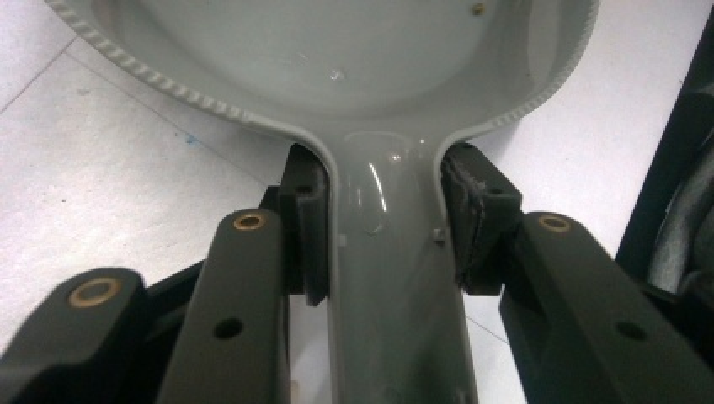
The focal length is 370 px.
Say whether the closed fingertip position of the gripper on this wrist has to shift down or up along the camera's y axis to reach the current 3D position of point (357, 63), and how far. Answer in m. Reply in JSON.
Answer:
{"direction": "up", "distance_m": 0.043}

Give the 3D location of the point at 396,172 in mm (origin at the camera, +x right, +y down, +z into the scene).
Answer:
(10, -7, 92)

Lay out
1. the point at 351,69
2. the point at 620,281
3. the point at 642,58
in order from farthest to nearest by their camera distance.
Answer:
the point at 642,58
the point at 351,69
the point at 620,281

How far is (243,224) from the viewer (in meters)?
0.07

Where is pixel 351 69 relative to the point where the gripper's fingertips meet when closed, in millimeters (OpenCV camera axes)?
(-7, -40, 15)

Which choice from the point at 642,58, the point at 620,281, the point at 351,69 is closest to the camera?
the point at 620,281

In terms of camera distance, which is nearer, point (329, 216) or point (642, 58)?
point (329, 216)

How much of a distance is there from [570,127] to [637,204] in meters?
0.05

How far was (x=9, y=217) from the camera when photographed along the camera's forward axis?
0.10 meters

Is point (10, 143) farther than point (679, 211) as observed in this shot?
No

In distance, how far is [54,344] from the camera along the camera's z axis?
46 mm

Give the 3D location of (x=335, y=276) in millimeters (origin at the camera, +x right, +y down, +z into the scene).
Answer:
(-5, 17, 81)

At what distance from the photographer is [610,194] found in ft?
0.50

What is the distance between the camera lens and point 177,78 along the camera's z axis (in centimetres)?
8.4

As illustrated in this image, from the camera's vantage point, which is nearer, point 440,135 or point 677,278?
point 440,135

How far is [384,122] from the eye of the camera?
10.8 cm

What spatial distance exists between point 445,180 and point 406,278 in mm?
26

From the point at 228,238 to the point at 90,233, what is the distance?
2.34 inches

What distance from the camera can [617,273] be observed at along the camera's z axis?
0.202 ft

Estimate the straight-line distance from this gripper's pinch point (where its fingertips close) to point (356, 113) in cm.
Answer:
2.7

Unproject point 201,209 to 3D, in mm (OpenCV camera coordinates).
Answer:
(-47, 2, 109)

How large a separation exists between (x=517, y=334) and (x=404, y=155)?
0.159ft

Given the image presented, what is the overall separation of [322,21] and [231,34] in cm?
3.0

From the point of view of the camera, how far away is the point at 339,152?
92 millimetres

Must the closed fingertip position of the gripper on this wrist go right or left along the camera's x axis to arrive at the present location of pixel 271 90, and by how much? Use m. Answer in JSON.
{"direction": "left", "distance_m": 0.031}

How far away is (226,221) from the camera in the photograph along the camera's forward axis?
0.245 ft

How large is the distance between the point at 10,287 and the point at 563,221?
0.446ft
